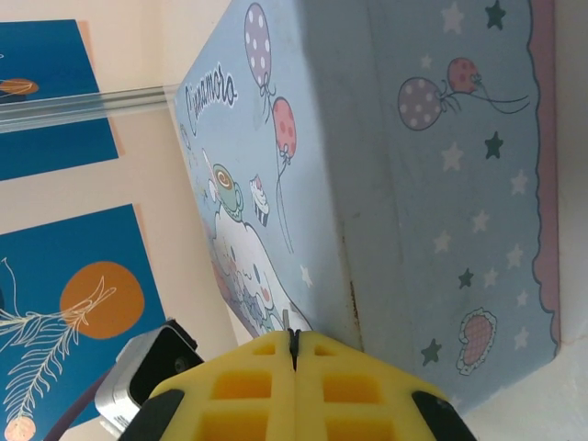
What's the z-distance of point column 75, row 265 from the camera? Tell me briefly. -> The depth is 759mm.
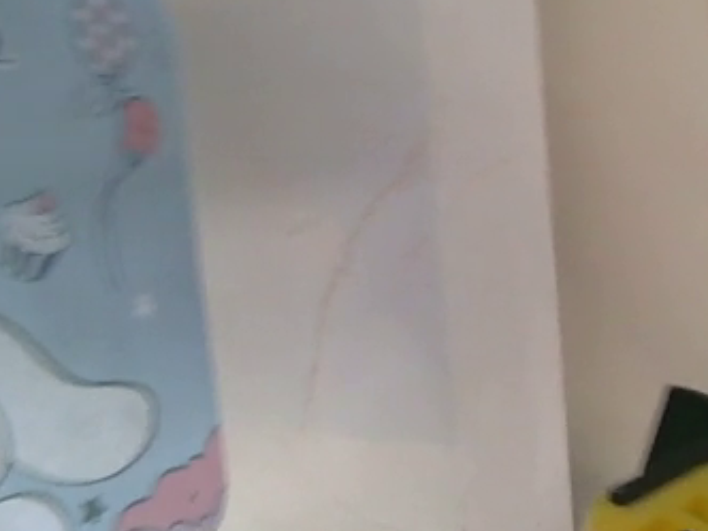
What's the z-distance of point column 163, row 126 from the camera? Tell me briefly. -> The depth is 185mm.
